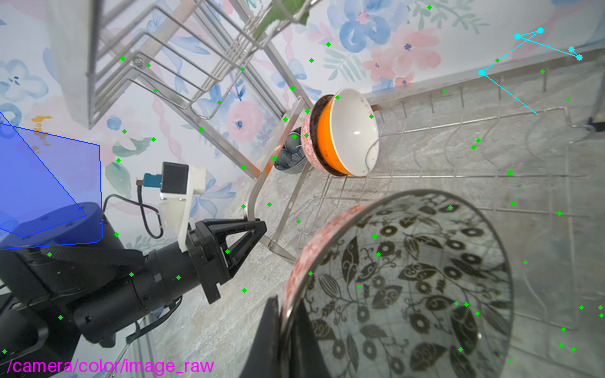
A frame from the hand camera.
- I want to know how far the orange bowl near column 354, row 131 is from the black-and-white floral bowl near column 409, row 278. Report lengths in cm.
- 24.3 centimeters.
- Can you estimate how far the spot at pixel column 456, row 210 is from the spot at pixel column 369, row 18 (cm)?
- 43.2 centimeters.
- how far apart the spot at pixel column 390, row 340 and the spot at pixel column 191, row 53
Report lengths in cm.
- 72.3 centimeters.
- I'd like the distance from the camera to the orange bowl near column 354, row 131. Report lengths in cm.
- 33.1 centimeters.
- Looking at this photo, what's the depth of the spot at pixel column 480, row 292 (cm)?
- 12.1 centimeters.
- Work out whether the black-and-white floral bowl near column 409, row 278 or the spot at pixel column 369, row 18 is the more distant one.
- The spot at pixel column 369, row 18.
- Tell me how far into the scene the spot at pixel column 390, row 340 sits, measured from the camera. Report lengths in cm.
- 12.7 centimeters.
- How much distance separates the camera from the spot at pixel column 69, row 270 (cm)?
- 17.1 centimeters.
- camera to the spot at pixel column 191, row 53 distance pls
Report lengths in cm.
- 59.5 centimeters.
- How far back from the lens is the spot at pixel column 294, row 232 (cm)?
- 41.7 centimeters.
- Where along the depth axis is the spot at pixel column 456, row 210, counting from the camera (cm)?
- 10.9 centimeters.
